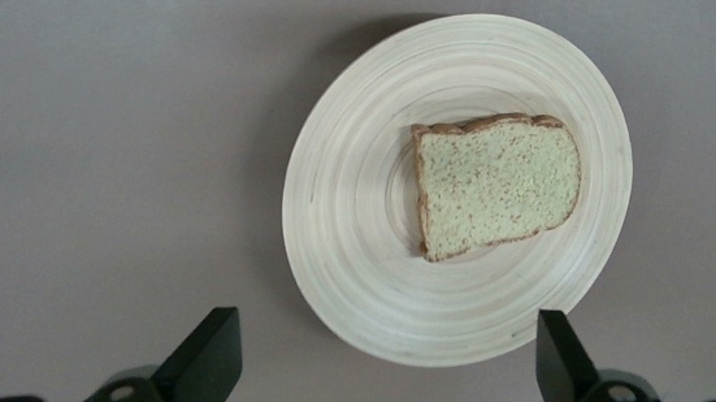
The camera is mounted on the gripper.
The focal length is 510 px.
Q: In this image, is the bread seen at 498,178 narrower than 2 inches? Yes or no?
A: no
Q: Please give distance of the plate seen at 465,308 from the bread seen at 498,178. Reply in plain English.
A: The distance from the plate seen at 465,308 to the bread seen at 498,178 is 5.0 inches.
